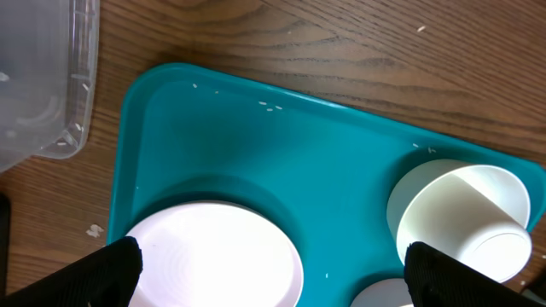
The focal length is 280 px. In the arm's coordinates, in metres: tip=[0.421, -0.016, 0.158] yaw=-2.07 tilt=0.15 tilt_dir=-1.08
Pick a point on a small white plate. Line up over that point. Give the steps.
Small white plate: pixel (223, 261)
Spot straight below the gripper: (258, 133)
Error right in the image ≈ -0.037 m
Error up in the image ≈ -0.136 m
Image right, in the arm's axes = (cos(yaw), sin(yaw)) = (cos(-2.07), sin(-2.07)) = (-0.479, -0.878)
Image up, in the arm's axes = (-sin(yaw), cos(yaw)) = (0.878, -0.479)
Move = error right × image right + error up × image up = -0.037 × (-0.479, -0.878) + (-0.136) × (0.878, -0.479) = (-0.102, 0.098) m
Goal = tip + move = (0.421, -0.016) + (-0.102, 0.098) = (0.319, 0.082) m
Distance to move = √((-0.102)² + 0.098²) = 0.141 m
Lined up to begin with (within 0.02 m)? 0.141 ≥ 0.02, so no
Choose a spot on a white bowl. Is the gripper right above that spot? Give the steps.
White bowl: pixel (459, 205)
Spot straight below the gripper: (258, 133)
Error right in the image ≈ 0.156 m
Error up in the image ≈ -0.044 m
Image right, in the arm's axes = (cos(yaw), sin(yaw)) = (cos(-2.07), sin(-2.07)) = (-0.479, -0.878)
Image up, in the arm's axes = (-sin(yaw), cos(yaw)) = (0.878, -0.479)
Move = error right × image right + error up × image up = 0.156 × (-0.479, -0.878) + (-0.044) × (0.878, -0.479) = (-0.113, -0.116) m
Goal = tip + move = (0.421, -0.016) + (-0.113, -0.116) = (0.308, -0.132) m
Distance to move = √((-0.113)² + (-0.116)²) = 0.162 m
Lined up (within 0.02 m)? 0.162 ≥ 0.02, so no
